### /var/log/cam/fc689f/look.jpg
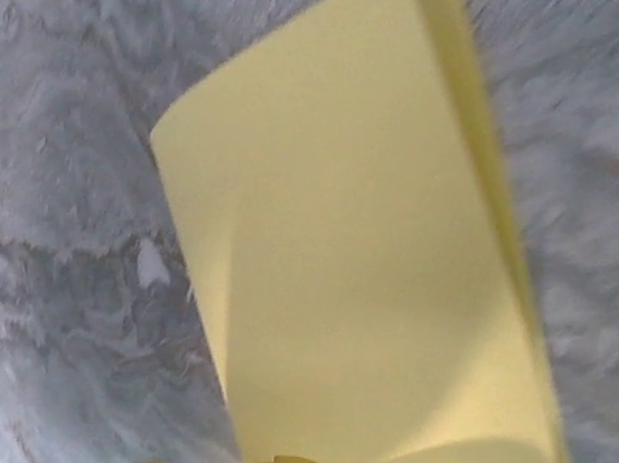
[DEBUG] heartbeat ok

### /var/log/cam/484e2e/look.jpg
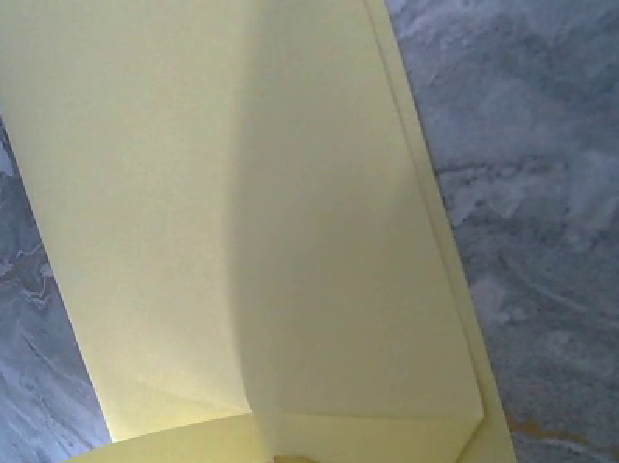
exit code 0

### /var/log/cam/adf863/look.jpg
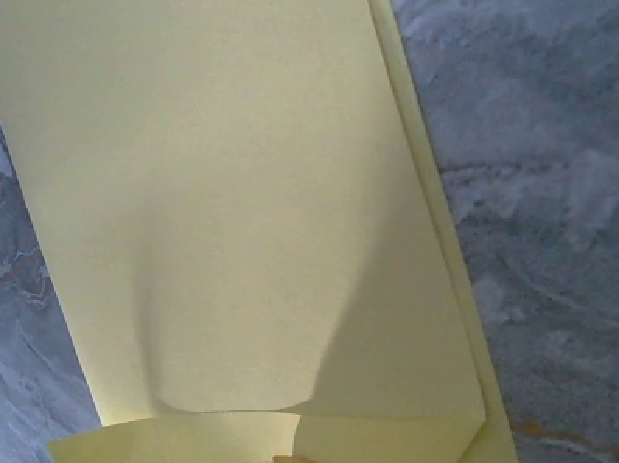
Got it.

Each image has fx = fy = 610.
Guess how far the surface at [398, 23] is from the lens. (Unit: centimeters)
Estimated at 6.3 cm.

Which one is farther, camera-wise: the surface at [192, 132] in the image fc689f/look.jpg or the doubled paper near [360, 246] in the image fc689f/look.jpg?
It's the surface at [192, 132] in the image fc689f/look.jpg.

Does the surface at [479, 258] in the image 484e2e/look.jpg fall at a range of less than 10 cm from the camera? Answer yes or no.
yes

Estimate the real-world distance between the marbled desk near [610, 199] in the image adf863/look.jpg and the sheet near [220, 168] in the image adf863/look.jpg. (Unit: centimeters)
That's roughly 5.2 cm.

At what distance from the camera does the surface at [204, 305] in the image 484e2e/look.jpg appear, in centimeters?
Roughly 9.8 cm.

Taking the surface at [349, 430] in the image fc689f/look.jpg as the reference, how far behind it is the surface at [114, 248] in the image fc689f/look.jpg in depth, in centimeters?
Around 8.3 cm, I think.

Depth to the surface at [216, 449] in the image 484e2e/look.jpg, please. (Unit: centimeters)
Maybe 10.3 cm.

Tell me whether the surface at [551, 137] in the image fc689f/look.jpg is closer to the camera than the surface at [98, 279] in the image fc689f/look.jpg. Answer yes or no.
yes

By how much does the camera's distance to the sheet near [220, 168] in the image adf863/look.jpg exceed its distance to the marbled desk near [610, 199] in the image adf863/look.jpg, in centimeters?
I'd say 3.5 cm.

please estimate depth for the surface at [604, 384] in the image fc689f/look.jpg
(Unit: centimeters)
Close to 10.2 cm.

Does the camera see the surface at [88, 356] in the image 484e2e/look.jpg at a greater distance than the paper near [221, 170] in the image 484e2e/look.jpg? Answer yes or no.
yes

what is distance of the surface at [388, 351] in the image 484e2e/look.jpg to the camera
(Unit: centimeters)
The camera is 7.3 cm from the surface at [388, 351] in the image 484e2e/look.jpg.

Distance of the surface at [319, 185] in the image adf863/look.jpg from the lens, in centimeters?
7.4 cm, roughly.

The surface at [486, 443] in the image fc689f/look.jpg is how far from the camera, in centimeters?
That's 11.8 cm.

